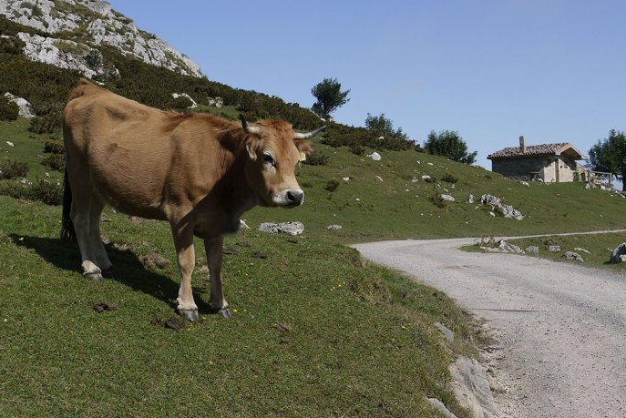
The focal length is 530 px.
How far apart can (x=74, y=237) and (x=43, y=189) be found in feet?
37.3

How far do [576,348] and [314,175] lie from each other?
33.8m

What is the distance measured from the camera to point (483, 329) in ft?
44.0

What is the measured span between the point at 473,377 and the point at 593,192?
208 ft

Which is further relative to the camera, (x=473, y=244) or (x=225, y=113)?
(x=225, y=113)

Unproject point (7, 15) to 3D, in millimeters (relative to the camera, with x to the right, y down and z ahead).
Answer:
(-42143, -26669, 73386)

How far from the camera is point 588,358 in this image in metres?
9.93

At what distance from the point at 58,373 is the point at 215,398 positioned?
2.04m

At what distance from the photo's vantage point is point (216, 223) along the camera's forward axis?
27.1 feet

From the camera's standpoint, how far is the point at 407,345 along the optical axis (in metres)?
8.96

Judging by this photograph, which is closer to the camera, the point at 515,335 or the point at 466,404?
the point at 466,404

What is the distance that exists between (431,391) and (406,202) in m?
36.0

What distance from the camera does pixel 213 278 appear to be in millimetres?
8893

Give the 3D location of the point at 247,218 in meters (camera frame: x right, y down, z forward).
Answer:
(-3.84, 0.53, 31.10)

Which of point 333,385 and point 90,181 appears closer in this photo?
point 333,385

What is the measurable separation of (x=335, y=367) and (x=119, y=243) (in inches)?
261

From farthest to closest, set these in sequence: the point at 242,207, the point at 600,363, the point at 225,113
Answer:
1. the point at 225,113
2. the point at 600,363
3. the point at 242,207

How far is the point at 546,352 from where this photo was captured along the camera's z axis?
35.0 feet

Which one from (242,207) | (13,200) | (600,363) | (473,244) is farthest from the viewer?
(473,244)

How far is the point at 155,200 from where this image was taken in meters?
8.50

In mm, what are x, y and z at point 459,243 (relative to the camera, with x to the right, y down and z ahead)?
(8909, 2102, 32276)

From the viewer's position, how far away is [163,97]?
47.9 m

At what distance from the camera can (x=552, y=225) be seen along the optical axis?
147ft
